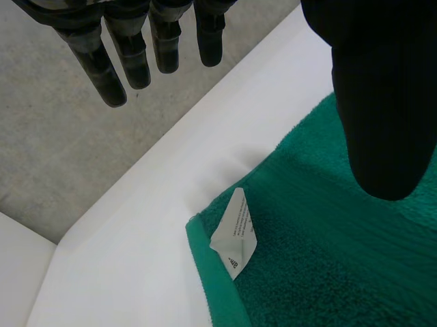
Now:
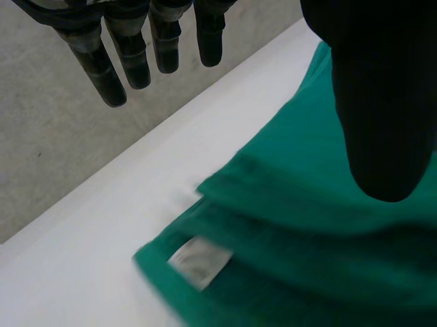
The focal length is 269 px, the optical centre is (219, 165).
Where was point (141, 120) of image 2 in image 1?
[229, 52]
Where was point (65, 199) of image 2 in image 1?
[165, 138]
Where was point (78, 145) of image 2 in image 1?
[170, 83]
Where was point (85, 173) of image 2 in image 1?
[179, 112]
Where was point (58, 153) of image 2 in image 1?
[153, 92]
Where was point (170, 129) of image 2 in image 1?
[266, 54]
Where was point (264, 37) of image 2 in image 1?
out of view
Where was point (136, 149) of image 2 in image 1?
[229, 81]
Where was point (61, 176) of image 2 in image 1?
[157, 116]
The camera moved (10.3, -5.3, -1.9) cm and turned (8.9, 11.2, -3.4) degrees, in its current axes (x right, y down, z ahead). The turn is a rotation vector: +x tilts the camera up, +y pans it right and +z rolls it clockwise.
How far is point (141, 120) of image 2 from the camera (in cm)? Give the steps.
Same point in image 1: (229, 52)
Lens distortion: small
Corrected for the turn = (229, 52) rotated by (-8.9, -11.2, 3.4) degrees = (182, 97)
Shift in x = 182 - 141 = 41 px
Pixels from centre = 182 - 219 = -37 px
Depth = (focal length × move right - pixels from centre × move ahead) / shift = (269 × 10.3 - (-37) × (-1.9)) / 41 = (2770.7 - 70.3) / 41 = 2700.4 / 41 = 65.9 cm
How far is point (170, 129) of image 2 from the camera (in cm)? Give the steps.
Same point in image 1: (266, 54)
Lens distortion: small
Corrected for the turn = (266, 54) rotated by (-8.9, -11.2, 3.4) degrees = (217, 103)
Shift in x = 217 - 170 = 47 px
Pixels from centre = 217 - 219 = -2 px
Depth = (focal length × move right - pixels from centre × move ahead) / shift = (269 × 10.3 - (-2) × (-1.9)) / 47 = (2770.7 - 3.8) / 47 = 2766.9 / 47 = 58.9 cm
